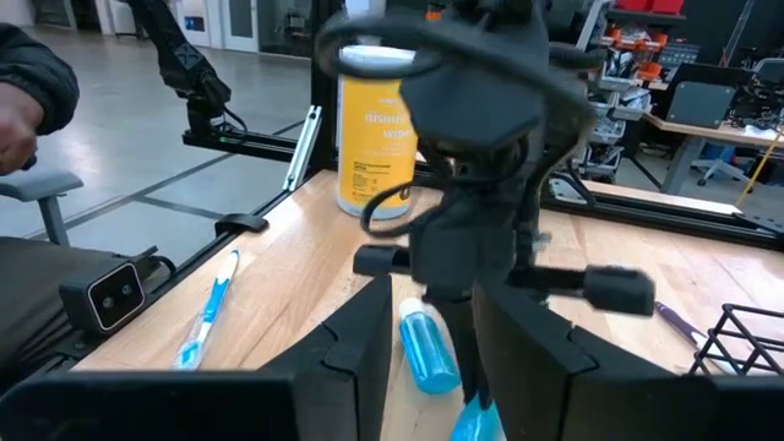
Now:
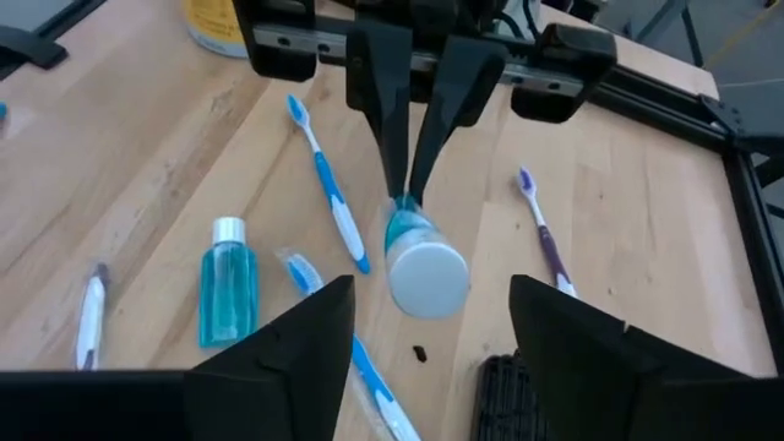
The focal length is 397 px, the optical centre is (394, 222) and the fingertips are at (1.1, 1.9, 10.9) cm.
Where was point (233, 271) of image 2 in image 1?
[427, 331]
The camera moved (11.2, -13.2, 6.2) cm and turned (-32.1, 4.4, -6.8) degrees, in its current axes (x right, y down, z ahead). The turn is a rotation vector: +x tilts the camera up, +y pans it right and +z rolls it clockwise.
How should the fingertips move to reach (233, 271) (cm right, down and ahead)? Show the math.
In image 1: (427, 331)
Lens distortion: small
Corrected for the turn = (427, 331) rotated by (32.1, -4.4, 6.8) degrees = (396, 104)
Disparity in y = 104 - 271 = -167 px
Pixels from centre = 104 - 222 = -118 px
Depth = (focal length * move down - pixels from centre * move ahead) / disparity = (397 * (-13.2) - (-118) * 6.2) / (-167) = (-5240.4 - (-731.6)) / (-167) = -4508.8 / (-167) = 27.0 cm
Right of the camera = (x - centre x) * depth / focal length = (233 - 394) * 27.0 / 397 = -10.9 cm
Down from the camera = (y - centre y) * depth / focal length = (271 - 222) * 27.0 / 397 = 3.3 cm
Offset = (right, down, depth) - fingertips = (-10.9, 3.3, 27.0) - (1.1, 1.9, 10.9) = (-12.0, 1.4, 16.1) cm
Between the fingers? no
